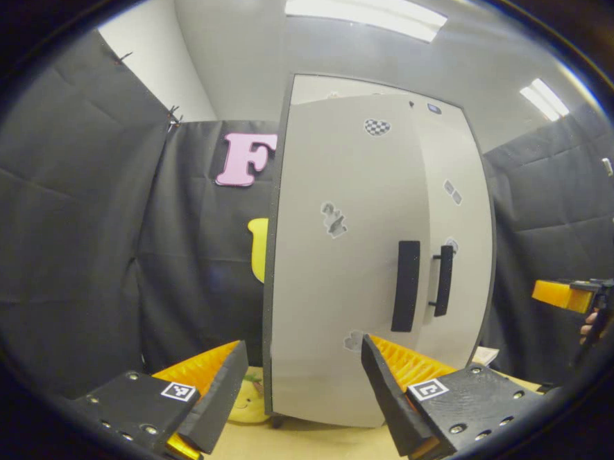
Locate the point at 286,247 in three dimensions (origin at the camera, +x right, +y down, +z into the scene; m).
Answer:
(-0.037, 0.037, 0.404)

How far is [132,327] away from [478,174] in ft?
4.740

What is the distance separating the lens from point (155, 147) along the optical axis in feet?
2.918

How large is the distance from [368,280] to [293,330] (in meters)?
0.178

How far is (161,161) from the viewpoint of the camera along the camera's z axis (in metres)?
0.916

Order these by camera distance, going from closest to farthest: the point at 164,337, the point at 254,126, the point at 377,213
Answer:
the point at 377,213 < the point at 164,337 < the point at 254,126

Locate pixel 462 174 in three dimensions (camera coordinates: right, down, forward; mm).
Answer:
(395, -159, 443)

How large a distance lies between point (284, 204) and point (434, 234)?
1.056 feet

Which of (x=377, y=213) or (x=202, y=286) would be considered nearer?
(x=377, y=213)

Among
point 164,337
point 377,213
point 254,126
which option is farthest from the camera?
point 254,126

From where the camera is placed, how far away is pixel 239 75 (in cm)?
168.0

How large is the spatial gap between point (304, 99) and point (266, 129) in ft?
2.241

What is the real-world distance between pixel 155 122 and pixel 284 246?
3.783ft

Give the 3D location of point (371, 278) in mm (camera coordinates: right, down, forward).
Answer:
(114, 96, 371)

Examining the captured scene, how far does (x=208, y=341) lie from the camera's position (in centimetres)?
83.3

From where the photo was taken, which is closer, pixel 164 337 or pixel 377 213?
pixel 377 213

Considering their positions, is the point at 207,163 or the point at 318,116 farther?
the point at 207,163

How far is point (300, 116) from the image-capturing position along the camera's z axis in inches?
18.04

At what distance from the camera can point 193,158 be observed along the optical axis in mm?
964

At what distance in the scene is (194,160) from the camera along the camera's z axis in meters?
0.964

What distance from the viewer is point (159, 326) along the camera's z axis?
2.534ft

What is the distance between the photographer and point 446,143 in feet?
1.485

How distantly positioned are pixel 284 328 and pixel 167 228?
0.804 m
